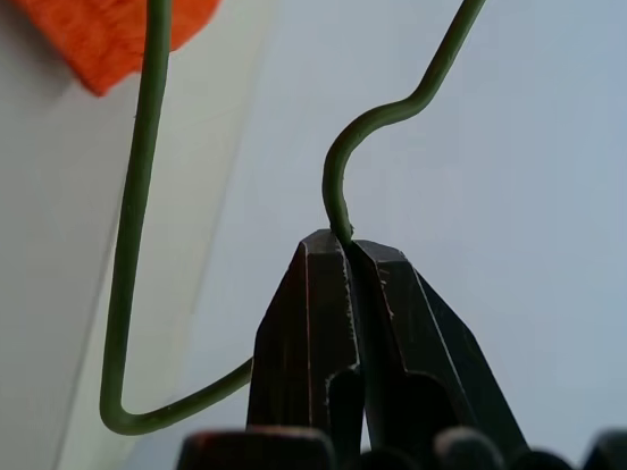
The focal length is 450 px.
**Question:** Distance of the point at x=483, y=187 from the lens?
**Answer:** 65.2 cm

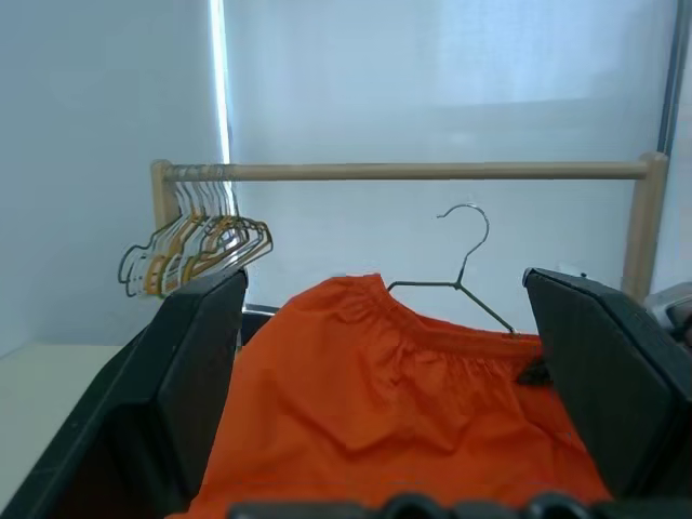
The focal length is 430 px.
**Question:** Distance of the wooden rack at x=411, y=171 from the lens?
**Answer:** 76.4 cm

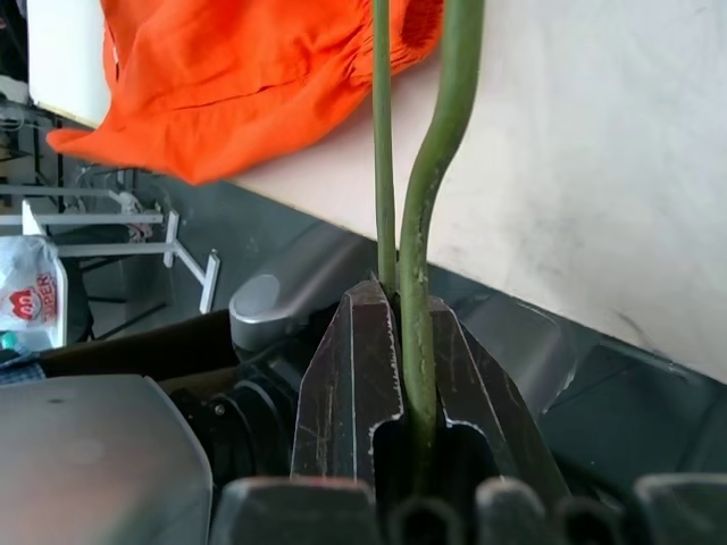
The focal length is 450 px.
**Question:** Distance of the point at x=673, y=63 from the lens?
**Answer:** 12.5 cm

